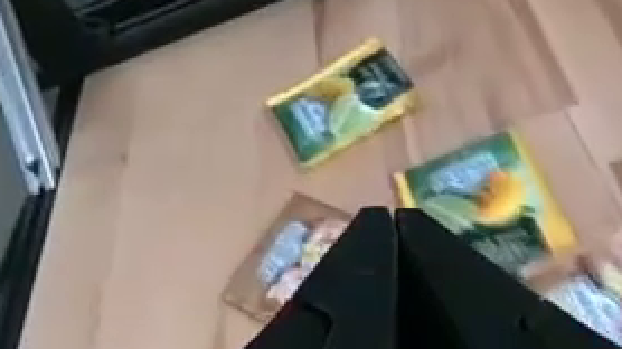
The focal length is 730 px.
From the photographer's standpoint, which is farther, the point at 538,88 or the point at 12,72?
the point at 12,72

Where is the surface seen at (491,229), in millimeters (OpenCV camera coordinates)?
(80, 24, 320)

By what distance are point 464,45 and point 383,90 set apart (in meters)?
0.053

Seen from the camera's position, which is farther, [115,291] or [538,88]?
[115,291]

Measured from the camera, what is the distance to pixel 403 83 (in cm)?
40.1

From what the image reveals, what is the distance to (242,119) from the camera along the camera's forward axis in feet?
1.445

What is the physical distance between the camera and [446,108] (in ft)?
1.245

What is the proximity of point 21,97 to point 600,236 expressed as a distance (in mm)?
366

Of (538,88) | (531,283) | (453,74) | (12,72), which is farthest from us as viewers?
(12,72)

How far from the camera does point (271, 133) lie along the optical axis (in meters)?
0.420

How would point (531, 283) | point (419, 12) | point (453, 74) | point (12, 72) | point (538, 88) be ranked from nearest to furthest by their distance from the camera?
point (531, 283)
point (538, 88)
point (453, 74)
point (419, 12)
point (12, 72)

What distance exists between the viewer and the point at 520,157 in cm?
33.7

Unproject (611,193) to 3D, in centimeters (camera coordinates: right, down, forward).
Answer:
(13.0, 0.8, 31.0)

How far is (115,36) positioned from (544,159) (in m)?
0.331

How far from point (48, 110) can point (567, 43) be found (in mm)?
364

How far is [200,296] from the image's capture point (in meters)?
0.368

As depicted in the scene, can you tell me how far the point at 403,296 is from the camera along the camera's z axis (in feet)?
0.282

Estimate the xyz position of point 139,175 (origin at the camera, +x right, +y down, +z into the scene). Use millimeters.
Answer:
(-104, 0, 446)

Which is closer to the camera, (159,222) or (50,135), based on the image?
(159,222)

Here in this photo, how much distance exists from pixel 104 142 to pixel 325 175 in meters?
0.177

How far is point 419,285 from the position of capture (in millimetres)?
82

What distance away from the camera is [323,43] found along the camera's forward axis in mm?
454

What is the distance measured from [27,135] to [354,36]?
223mm
